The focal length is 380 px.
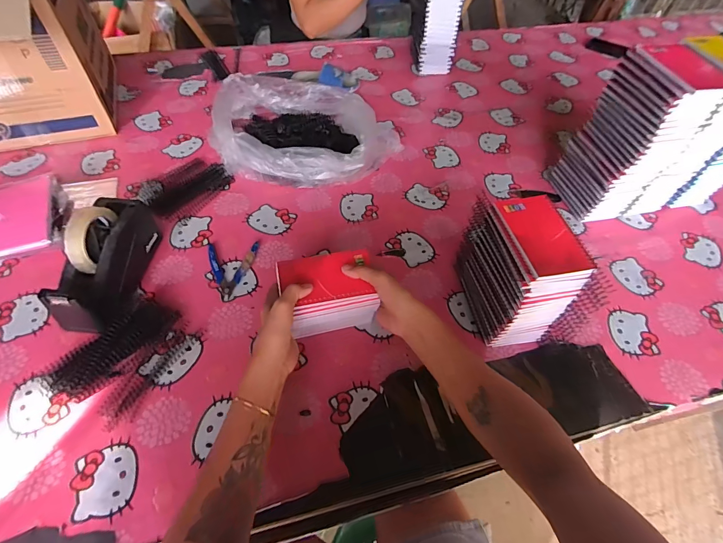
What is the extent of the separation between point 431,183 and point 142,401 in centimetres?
66.3

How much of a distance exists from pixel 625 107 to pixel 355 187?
497 millimetres

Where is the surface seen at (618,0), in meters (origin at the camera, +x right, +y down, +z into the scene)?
(1.305, -1.370, 1.918)

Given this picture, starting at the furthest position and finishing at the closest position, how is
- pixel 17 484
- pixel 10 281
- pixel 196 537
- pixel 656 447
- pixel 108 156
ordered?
1. pixel 656 447
2. pixel 108 156
3. pixel 10 281
4. pixel 17 484
5. pixel 196 537

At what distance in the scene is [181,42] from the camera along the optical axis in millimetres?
2220

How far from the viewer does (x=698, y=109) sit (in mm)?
587

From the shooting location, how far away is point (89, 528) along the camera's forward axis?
441mm

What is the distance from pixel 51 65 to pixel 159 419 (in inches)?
28.64

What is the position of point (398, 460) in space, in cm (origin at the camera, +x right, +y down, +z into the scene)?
(5.0, 25.2, 50.3)

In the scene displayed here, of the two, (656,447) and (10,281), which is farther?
(656,447)

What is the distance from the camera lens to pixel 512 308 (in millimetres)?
518

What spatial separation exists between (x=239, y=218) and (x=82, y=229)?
256mm

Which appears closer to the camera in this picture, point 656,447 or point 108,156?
point 108,156

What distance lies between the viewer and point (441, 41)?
105.1 cm

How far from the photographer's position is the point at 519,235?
1.621 feet

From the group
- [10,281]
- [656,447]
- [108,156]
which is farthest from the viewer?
[656,447]

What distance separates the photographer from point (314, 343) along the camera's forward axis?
23.20 inches

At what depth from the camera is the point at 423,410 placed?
0.537m

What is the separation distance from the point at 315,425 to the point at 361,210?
0.419m

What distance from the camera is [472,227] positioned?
58.5 cm

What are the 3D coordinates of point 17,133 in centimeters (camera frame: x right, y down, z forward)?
(-74.9, -30.1, 82.3)

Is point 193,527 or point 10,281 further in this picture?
point 10,281

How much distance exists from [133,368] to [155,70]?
902 millimetres
